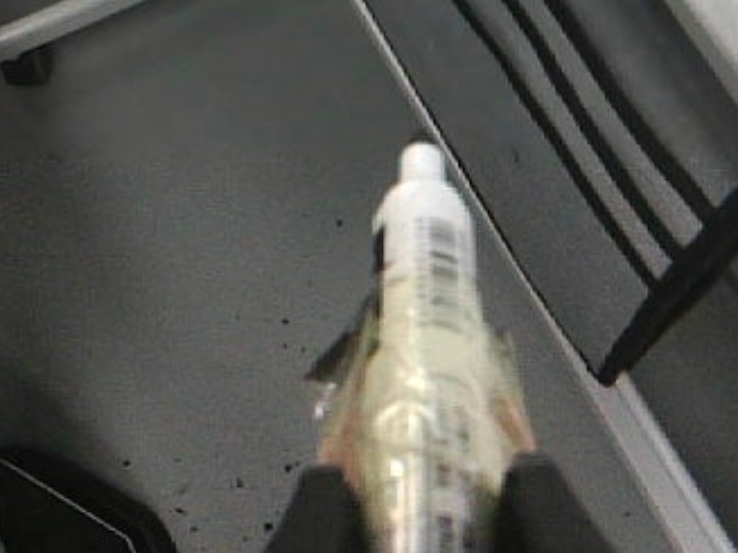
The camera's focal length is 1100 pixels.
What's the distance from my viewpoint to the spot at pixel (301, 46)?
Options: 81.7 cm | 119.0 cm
119.0 cm
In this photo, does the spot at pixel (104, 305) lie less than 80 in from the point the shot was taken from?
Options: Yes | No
Yes
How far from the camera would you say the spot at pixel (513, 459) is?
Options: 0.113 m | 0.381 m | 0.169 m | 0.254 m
0.113 m
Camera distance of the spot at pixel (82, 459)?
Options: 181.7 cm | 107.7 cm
107.7 cm
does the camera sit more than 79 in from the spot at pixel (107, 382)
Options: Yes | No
No
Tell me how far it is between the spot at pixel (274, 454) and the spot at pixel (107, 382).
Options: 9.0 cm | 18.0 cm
18.0 cm
